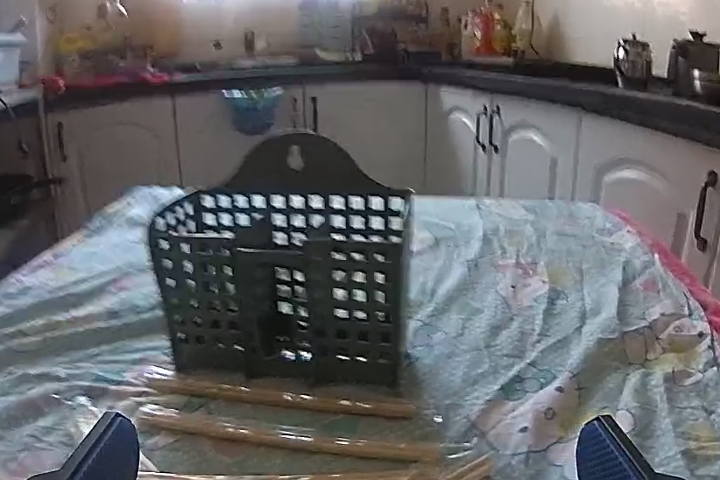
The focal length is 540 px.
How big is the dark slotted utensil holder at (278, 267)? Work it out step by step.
Physical size ~ 17.6 cm
Edge pixels: (271, 376), (285, 134)
Apparent size = sqrt((285 - 271)**2 + (376 - 134)**2) = 242 px
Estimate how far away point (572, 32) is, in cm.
172.7
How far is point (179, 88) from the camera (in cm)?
152.9
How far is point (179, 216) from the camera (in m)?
0.388
